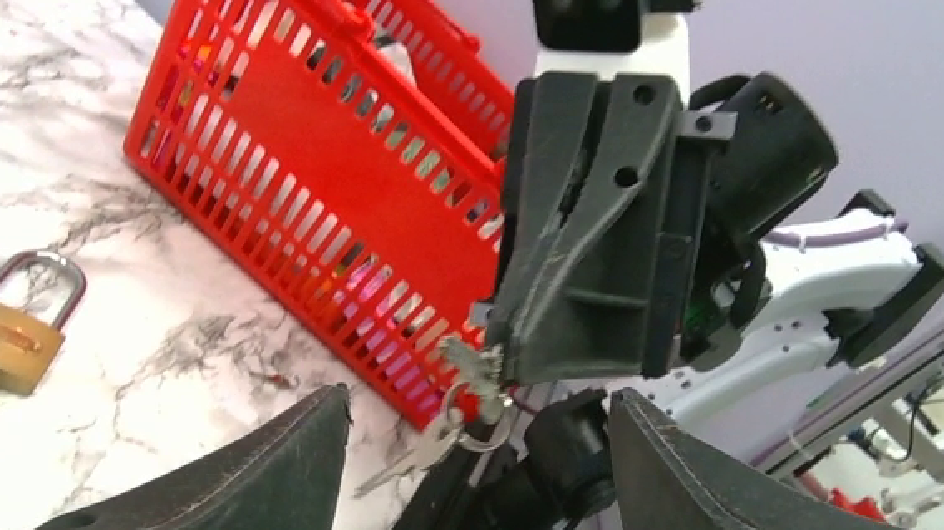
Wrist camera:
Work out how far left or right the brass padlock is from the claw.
left: 26.9 centimeters
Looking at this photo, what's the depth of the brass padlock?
~36.1 centimeters
